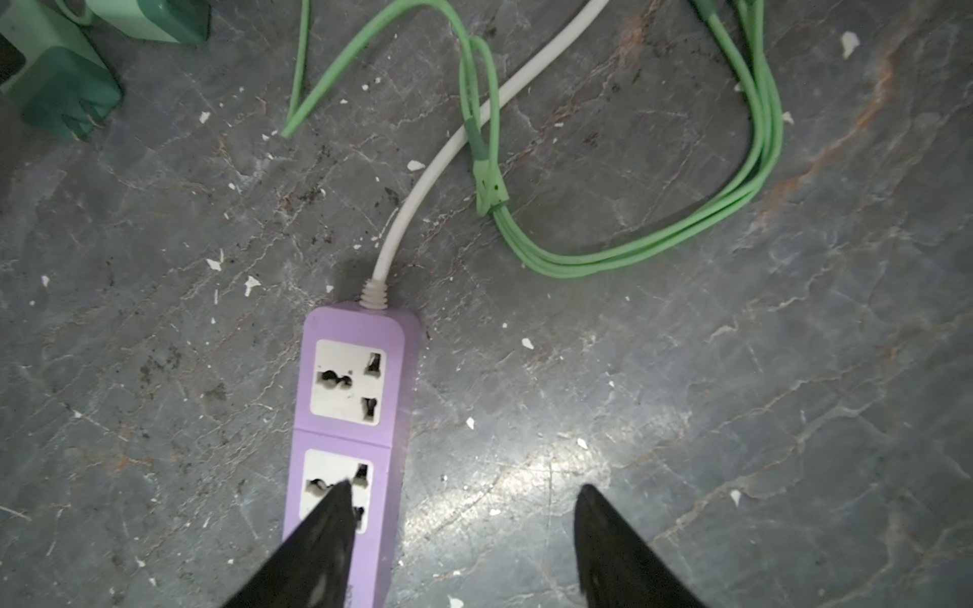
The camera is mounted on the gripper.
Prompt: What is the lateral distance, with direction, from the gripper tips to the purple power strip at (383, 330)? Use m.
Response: 0.036 to the left

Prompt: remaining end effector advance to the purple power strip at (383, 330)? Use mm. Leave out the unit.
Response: 72

